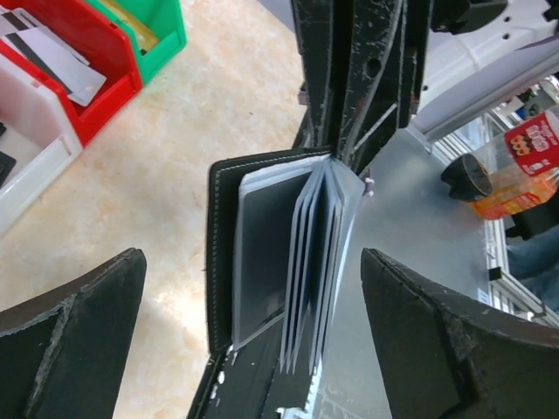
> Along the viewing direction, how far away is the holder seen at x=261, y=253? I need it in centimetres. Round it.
Approximately 18 centimetres.
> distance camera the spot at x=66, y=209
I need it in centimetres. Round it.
Approximately 36 centimetres.
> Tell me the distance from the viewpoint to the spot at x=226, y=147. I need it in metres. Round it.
Roughly 0.53 metres.
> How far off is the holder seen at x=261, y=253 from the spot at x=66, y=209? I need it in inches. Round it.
11 inches
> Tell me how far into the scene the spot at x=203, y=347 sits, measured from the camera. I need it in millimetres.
It's roughly 395 millimetres from the lens.
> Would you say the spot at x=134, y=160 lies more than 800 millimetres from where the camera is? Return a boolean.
false
